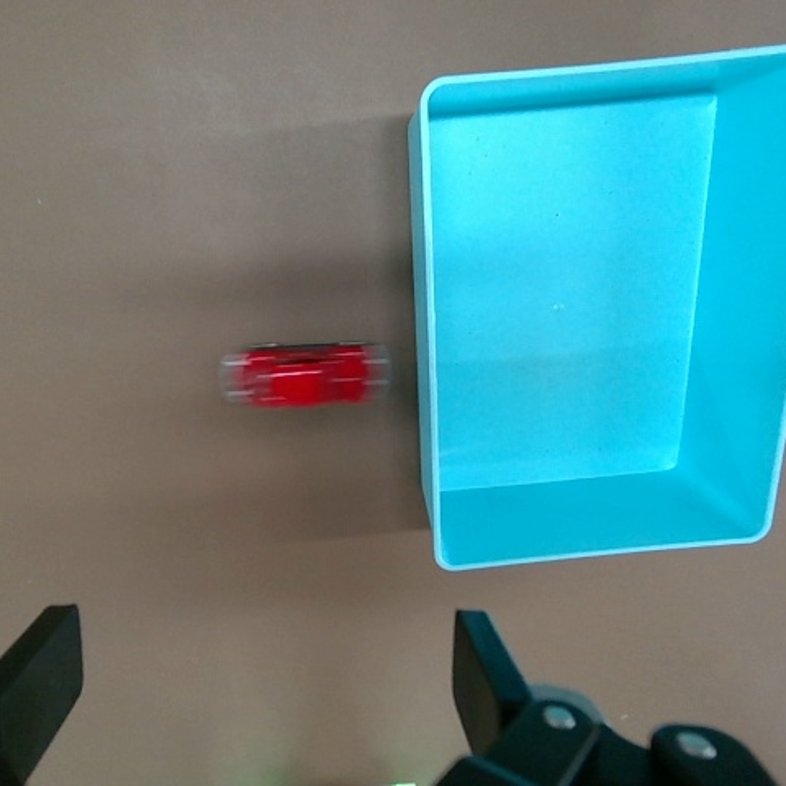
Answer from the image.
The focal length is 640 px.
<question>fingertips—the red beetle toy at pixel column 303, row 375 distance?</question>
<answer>31 centimetres</answer>
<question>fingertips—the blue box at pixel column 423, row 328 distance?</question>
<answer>31 centimetres</answer>
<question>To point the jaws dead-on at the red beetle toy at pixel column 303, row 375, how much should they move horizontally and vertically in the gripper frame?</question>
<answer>1 centimetre to the right and 4 centimetres up</answer>
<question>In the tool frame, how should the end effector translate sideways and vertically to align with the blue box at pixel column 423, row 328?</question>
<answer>9 centimetres right, then 7 centimetres up</answer>
